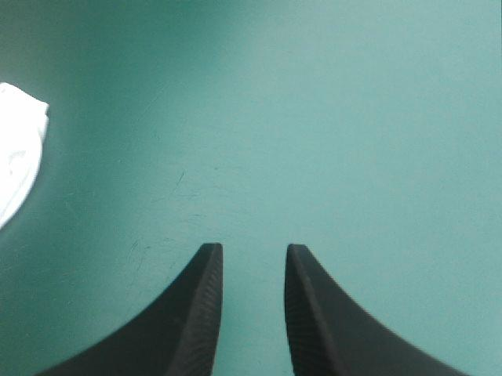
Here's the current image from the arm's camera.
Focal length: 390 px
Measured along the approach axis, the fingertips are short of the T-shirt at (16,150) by 28.0 cm.
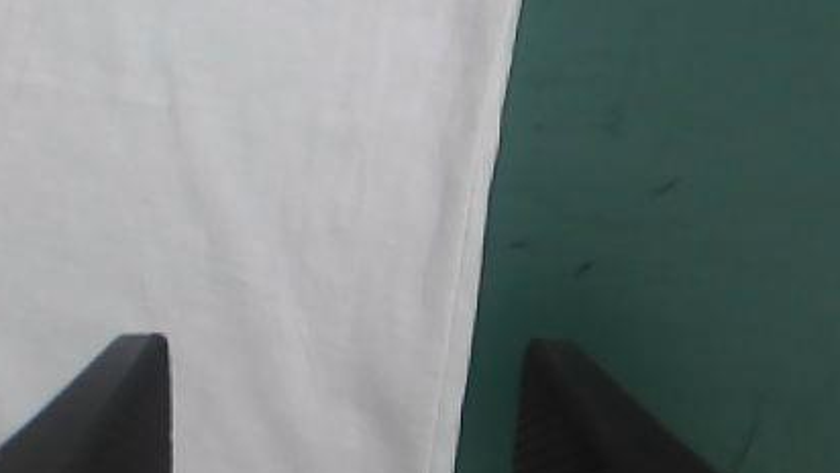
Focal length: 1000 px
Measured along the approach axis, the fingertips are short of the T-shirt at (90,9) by 22.0 cm.
